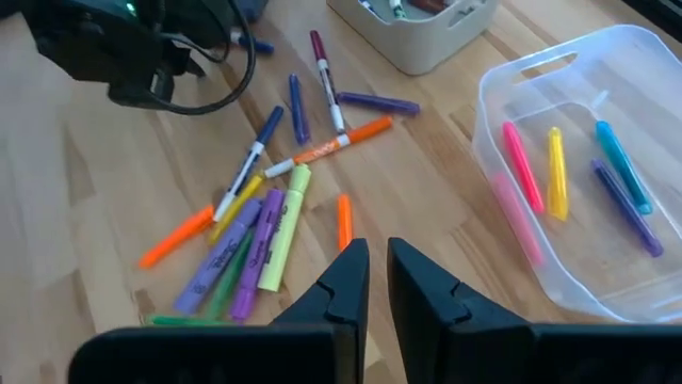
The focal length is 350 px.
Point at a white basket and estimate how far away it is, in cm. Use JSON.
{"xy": [416, 42], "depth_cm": 31.6}
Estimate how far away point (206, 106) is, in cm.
36.7
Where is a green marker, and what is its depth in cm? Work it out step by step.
Pixel: (278, 254)
Endpoints: (267, 289), (303, 164)
Apparent span = sqrt((303 - 267)**2 + (289 - 164)**2) = 130 px
Real span ~ 11.9 cm
Depth = focal length * real span / apparent span = 350 * 11.9 / 130 = 32.0 cm
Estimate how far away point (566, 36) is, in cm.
35.8
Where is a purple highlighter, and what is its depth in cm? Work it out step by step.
Pixel: (221, 254)
Endpoints: (181, 312), (258, 198)
Apparent span = sqrt((258 - 181)**2 + (312 - 198)**2) = 138 px
Real span ~ 12.1 cm
Depth = focal length * real span / apparent span = 350 * 12.1 / 138 = 30.7 cm
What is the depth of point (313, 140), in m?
0.358
